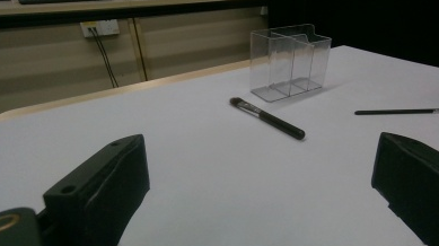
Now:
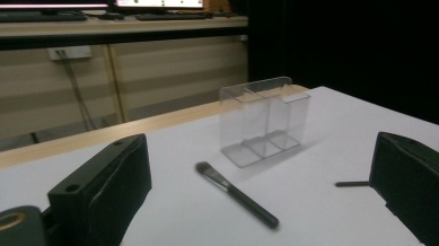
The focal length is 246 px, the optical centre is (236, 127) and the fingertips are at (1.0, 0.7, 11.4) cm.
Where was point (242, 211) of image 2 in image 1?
[272, 129]
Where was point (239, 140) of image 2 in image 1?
[267, 84]
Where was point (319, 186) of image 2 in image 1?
[341, 114]
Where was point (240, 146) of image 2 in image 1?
[268, 88]
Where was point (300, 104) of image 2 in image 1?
[322, 47]
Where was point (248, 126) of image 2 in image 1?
[275, 74]
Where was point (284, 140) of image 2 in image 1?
[307, 84]
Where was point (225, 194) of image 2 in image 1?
[256, 119]
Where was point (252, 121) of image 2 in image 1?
[278, 69]
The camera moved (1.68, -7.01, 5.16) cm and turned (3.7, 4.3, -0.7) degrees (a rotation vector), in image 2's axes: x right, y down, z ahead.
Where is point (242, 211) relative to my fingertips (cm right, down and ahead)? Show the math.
In image 1: (272, 129)
Lens distortion: small
Without the rotation = (272, 129) rotated by (-3.7, -4.3, 0.7) degrees = (253, 145)
Shift in y = 145 − 211 = -66 px
Pixels from centre = 145 − 127 = 18 px
Depth = (focal length × move down − pixels from centre × move ahead) / shift = (246 × (-7.01) − 18 × 5.16) / (-66) = (-1724.46 − 92.88) / (-66) = -1817.34 / (-66) = 27.5 cm
Right of the camera = (x − centre x) × depth / focal length = (242 − 236) × 27.5 / 246 = 0.7 cm
Down from the camera = (y − centre y) × depth / focal length = (211 − 127) × 27.5 / 246 = 9.4 cm
From the fingertips = (right, down, depth) − fingertips = (0.7, 9.4, 27.5) − (1.0, 0.7, 11.4) = (-0.3, 8.7, 16.1) cm
If I closed now, would that point be between the fingertips? no
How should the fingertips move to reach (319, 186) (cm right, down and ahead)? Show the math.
In image 1: (341, 114)
Lens distortion: small
Without the rotation = (341, 114) rotated by (-3.7, -4.3, 0.7) degrees = (320, 131)
Shift in y = 131 − 186 = -55 px
Pixels from centre = 131 − 127 = 4 px
Depth = (focal length × move down − pixels from centre × move ahead) / shift = (246 × (-7.01) − 4 × 5.16) / (-55) = (-1724.46 − 20.64) / (-55) = -1745.1 / (-55) = 31.7 cm
Right of the camera = (x − centre x) × depth / focal length = (319 − 236) × 31.7 / 246 = 10.7 cm
Down from the camera = (y − centre y) × depth / focal length = (186 − 127) × 31.7 / 246 = 7.6 cm
From the fingertips = (right, down, depth) − fingertips = (10.7, 7.6, 31.7) − (1.0, 0.7, 11.4) = (9.7, 6.9, 20.3) cm
If I closed now, would that point be between the fingertips? no
